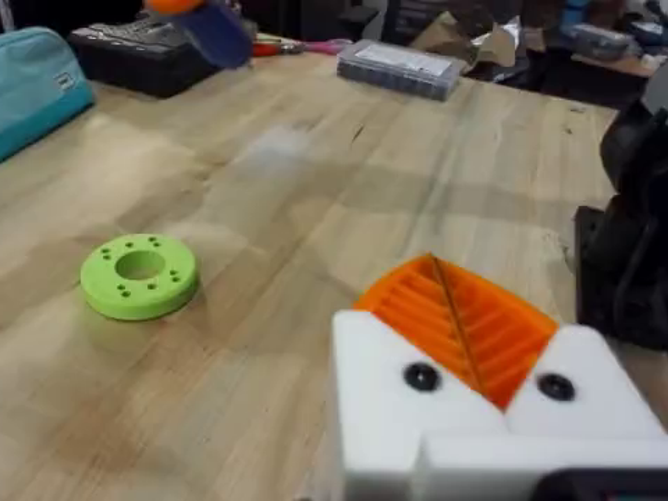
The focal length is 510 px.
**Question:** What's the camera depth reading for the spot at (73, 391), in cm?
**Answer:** 31.8

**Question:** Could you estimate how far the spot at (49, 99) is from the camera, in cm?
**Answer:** 58.6

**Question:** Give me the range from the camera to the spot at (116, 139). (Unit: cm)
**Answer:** 59.5

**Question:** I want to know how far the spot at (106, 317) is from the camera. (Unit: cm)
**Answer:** 37.1

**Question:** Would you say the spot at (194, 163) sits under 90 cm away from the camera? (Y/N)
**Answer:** Y.

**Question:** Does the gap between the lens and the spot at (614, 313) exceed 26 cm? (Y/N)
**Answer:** Y.

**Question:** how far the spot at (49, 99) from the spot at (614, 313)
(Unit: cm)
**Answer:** 63.0

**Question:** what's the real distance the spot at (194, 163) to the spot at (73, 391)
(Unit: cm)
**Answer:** 31.5

